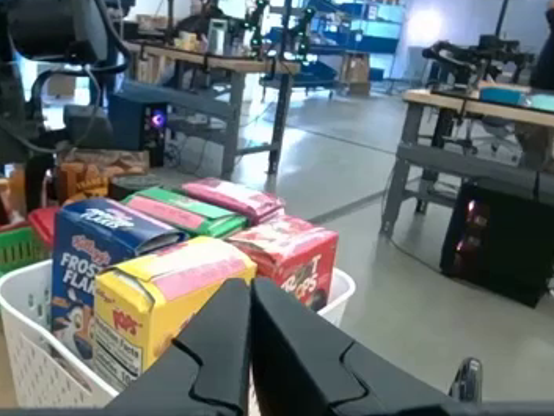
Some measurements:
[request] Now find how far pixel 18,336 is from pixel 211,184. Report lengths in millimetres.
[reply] 161 millimetres
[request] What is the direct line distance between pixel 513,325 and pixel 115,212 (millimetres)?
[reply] 1858 millimetres
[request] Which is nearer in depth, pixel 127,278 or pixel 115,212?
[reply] pixel 127,278
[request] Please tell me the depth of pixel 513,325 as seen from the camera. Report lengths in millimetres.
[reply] 1853 millimetres
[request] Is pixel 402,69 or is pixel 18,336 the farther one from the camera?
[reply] pixel 402,69
